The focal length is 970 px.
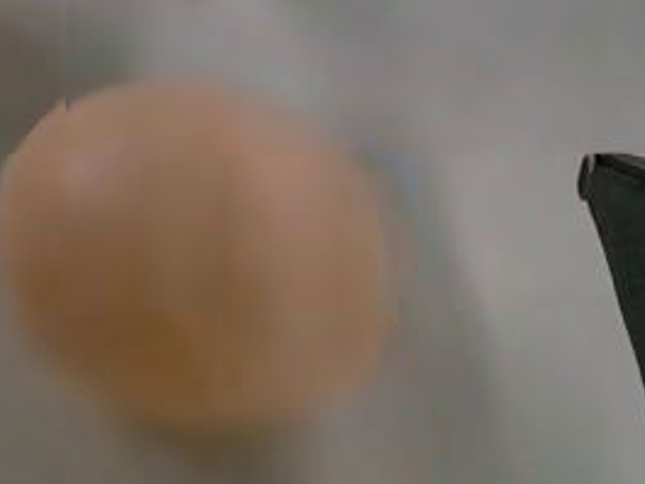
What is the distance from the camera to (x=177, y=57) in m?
0.174

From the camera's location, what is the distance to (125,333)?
0.115 meters

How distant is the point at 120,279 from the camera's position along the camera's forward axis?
4.49 inches

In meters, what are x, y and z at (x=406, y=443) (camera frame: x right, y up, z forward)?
(0.011, -0.026, 0.132)

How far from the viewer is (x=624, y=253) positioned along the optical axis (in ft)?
0.335

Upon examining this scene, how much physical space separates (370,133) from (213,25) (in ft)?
0.124

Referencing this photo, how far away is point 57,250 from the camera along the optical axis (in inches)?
4.52

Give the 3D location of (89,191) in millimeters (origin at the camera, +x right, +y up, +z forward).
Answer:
(-28, 6, 116)

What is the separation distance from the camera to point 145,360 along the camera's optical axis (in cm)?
11.7

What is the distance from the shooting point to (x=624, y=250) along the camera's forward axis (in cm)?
10.2

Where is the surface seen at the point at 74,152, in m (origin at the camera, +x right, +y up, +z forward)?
(-0.031, 0.011, 0.120)

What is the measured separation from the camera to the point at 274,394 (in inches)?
4.84

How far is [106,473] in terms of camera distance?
12.1 cm

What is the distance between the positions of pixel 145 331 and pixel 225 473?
0.022 meters
